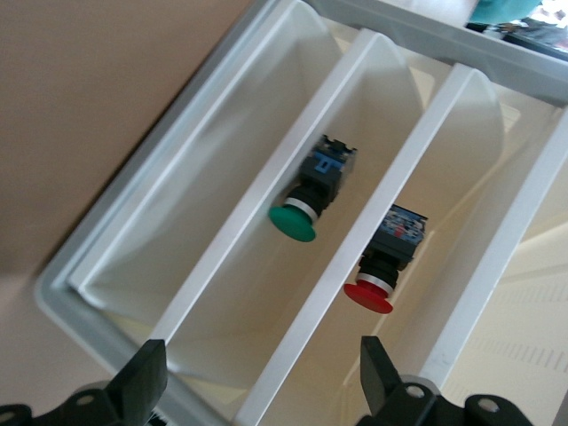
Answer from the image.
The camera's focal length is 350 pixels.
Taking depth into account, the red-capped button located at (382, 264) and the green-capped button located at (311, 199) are 72 mm apart.
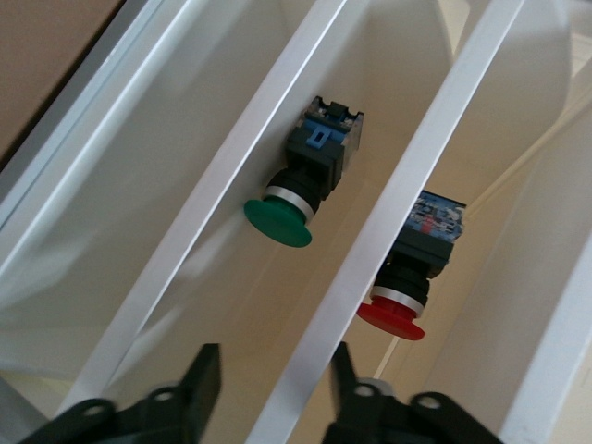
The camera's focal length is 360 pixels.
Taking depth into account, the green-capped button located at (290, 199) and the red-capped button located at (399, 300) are 75 mm apart.
